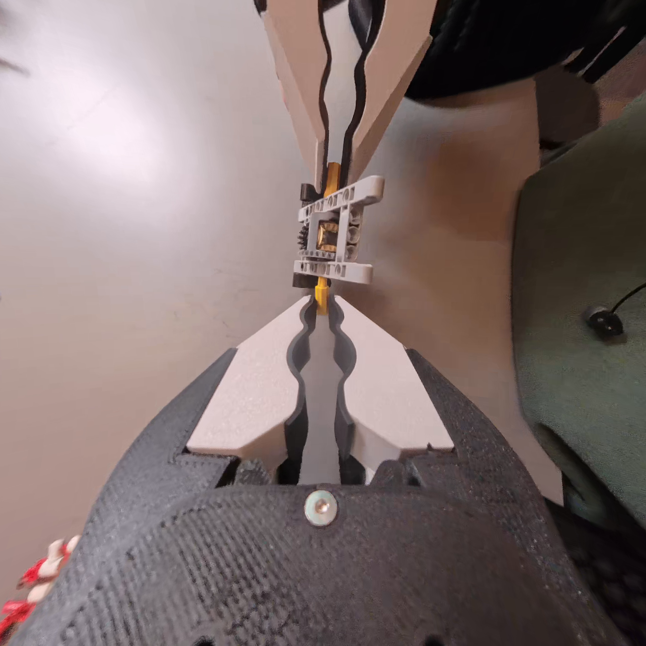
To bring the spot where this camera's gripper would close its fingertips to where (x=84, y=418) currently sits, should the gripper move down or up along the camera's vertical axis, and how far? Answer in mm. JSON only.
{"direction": "down", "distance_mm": 74}

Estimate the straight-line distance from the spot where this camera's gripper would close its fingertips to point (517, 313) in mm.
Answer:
151

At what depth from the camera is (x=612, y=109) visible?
113.2 centimetres

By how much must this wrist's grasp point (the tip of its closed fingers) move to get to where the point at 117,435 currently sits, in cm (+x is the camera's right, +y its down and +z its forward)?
(-12.8, 8.5, 1.6)

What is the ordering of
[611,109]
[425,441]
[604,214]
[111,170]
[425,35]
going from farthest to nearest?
1. [611,109]
2. [111,170]
3. [604,214]
4. [425,35]
5. [425,441]

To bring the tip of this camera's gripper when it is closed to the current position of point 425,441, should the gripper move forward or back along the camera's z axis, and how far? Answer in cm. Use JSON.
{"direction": "back", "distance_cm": 8.7}

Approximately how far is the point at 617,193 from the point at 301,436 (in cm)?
23.8

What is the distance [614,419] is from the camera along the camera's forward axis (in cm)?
14.6

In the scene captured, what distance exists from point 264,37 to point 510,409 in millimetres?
343

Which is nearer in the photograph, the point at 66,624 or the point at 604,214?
the point at 66,624

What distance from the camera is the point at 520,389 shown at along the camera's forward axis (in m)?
0.193

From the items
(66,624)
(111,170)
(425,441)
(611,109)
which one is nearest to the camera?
(66,624)

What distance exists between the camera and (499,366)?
198 mm

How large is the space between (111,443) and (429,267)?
0.799ft

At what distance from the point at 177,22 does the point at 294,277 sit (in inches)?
9.25

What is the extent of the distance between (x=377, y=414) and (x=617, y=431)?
0.535 feet

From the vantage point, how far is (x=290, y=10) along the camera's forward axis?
9.5 cm

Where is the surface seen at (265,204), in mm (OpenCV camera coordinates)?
(-42, -87, 199)

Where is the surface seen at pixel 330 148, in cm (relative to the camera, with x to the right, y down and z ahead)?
(0.6, -13.5, 20.9)

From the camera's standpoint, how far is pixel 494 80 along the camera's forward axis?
8.96 inches

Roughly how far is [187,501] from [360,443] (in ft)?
0.130

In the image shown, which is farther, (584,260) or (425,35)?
(584,260)

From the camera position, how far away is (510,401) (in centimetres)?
19.5

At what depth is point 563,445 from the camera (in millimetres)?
175

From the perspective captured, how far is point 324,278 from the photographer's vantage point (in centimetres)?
14.5

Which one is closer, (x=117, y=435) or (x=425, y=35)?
(x=425, y=35)

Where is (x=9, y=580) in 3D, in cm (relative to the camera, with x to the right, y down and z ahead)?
(-17.8, 14.6, 15.4)
